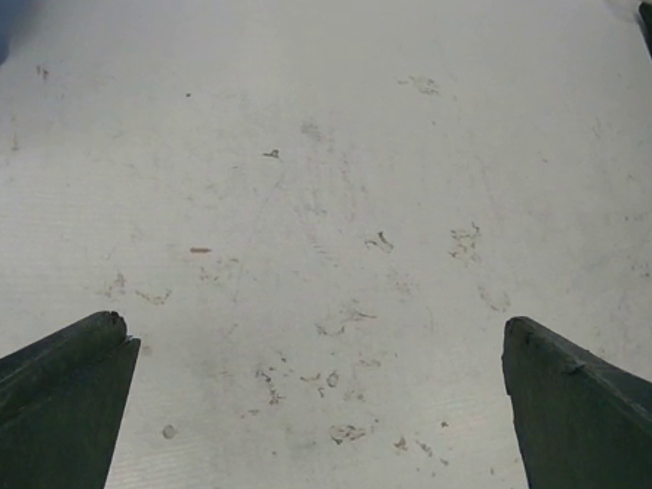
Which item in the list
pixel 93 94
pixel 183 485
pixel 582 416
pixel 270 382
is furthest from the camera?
pixel 93 94

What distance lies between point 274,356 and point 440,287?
13.0 cm

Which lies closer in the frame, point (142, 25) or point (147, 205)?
point (147, 205)

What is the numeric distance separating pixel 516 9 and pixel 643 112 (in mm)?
159

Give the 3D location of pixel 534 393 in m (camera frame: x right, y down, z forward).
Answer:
(0.041, 0.029, 0.124)

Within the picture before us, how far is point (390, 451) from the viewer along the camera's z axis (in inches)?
14.59

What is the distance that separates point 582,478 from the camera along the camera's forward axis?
9.8cm

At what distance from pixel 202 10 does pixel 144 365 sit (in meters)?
0.273

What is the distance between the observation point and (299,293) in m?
0.398

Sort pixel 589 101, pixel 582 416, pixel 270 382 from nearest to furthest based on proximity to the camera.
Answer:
1. pixel 582 416
2. pixel 270 382
3. pixel 589 101

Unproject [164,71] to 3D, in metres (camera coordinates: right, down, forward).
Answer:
(-0.111, -0.120, 0.441)

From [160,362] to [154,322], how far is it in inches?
0.92

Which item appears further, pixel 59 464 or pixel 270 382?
pixel 270 382

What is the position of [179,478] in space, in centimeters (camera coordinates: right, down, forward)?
(-7.6, 12.1, 32.6)

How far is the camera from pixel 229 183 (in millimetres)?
417

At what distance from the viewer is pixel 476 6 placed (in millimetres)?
594

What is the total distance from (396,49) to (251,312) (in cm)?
27.3

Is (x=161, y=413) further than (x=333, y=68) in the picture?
No

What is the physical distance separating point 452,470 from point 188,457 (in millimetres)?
157

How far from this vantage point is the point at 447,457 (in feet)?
1.252

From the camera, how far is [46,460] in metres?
0.106

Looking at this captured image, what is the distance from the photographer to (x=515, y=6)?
2.018 feet

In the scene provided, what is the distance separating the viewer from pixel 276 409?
1.179ft
